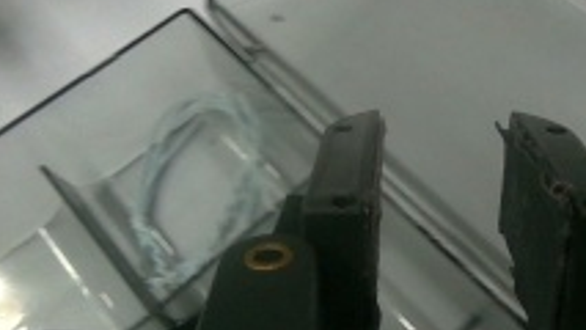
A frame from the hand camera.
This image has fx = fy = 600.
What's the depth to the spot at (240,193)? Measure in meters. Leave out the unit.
0.201
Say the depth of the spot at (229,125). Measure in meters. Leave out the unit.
0.215
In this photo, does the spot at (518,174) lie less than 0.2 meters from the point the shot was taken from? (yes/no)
Yes
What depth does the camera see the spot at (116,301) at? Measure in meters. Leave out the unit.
0.191
